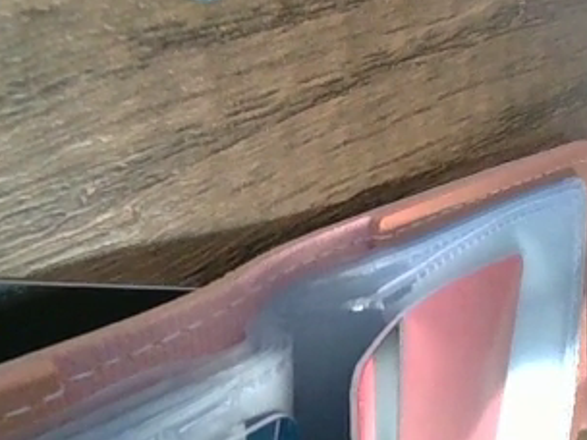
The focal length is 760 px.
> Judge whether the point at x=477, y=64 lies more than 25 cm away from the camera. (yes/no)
no
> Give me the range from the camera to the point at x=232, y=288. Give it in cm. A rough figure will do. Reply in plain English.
Depth: 8 cm.
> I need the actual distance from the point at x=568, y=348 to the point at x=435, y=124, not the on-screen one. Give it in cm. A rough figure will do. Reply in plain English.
About 6 cm apart.
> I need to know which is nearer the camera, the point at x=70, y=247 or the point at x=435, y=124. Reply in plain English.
The point at x=70, y=247, I think.
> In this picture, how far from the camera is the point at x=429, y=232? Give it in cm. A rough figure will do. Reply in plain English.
Looks like 10 cm.
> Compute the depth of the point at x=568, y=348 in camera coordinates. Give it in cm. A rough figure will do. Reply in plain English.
About 13 cm.
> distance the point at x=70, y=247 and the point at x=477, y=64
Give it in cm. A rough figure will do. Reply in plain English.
roughly 6 cm
